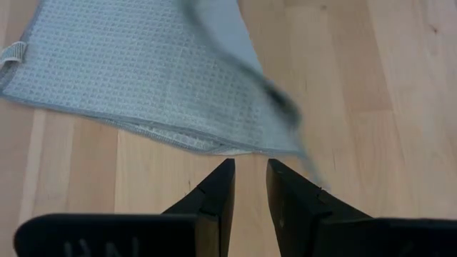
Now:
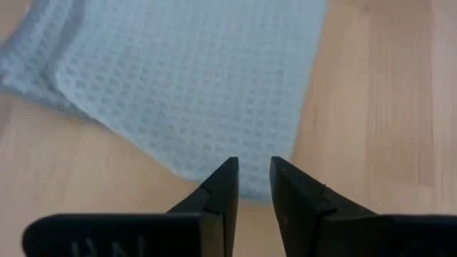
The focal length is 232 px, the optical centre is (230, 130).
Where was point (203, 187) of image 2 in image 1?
on the gripper
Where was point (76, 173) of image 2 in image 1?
[172, 146]
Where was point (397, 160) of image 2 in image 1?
[371, 94]
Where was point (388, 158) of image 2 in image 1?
[365, 93]
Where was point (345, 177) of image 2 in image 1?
[339, 112]
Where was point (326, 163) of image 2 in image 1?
[324, 106]
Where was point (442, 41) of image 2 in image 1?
[384, 11]
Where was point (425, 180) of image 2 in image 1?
[392, 102]
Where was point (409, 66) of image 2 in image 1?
[365, 32]
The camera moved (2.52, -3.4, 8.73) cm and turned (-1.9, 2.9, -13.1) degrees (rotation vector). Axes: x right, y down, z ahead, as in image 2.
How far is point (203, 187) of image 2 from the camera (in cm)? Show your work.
Match in image 1: it moves with the camera, so can't triangulate
Estimated depth ≈ 7.6 cm
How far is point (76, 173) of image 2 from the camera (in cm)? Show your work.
Match in image 1: (172, 146)
Lens distortion: small
Corrected for the turn = (172, 146) rotated by (1.9, -2.9, 13.1) degrees = (158, 123)
Parallax in x = 158 - 76 = 82 px
Pixels from centre = 158 - 230 = -72 px
Depth = (focal length · move right - pixels from centre · move ahead) / parallax = (232 · 2.52 - (-72) · 8.73) / 82 = (584.64 - (-628.56)) / 82 = 1213.2 / 82 = 14.8 cm
